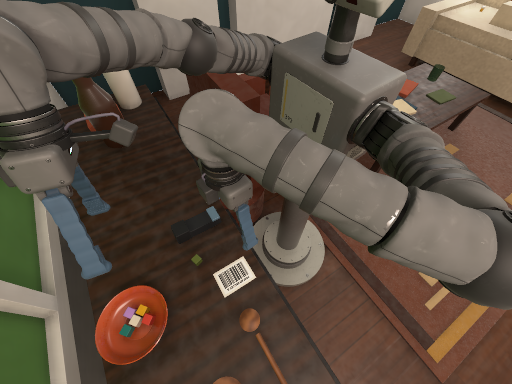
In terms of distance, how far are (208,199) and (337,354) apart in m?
1.405

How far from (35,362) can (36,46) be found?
0.752 metres

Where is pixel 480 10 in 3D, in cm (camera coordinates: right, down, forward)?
(267.8, -216.5, 275.9)

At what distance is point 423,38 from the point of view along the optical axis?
289.8 centimetres

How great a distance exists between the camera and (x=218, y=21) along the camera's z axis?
7.779 ft

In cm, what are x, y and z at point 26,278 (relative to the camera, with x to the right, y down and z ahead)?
(-67.9, 25.6, 68.4)

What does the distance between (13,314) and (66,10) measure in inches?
28.82

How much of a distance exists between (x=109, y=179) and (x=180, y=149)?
307 millimetres

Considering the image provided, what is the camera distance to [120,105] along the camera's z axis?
118.4 cm

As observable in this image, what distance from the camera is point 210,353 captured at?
1.987ft

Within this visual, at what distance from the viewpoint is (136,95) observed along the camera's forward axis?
3.846 feet

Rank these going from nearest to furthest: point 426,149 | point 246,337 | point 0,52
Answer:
1. point 0,52
2. point 426,149
3. point 246,337

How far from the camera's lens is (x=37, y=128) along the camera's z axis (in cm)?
23.8

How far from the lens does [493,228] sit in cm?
21.0

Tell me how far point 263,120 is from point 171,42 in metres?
0.263

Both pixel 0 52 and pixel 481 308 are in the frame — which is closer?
pixel 0 52

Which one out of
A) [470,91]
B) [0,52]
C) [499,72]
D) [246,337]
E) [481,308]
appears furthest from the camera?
[499,72]

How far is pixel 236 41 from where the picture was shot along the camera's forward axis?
530 mm

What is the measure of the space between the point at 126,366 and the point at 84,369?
15.63 inches

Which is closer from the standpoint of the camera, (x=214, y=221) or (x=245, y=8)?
(x=214, y=221)

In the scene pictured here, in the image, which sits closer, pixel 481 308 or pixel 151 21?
pixel 151 21

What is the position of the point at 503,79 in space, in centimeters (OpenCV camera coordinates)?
(263.5, -119.8, 246.3)

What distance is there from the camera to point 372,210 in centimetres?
21.3
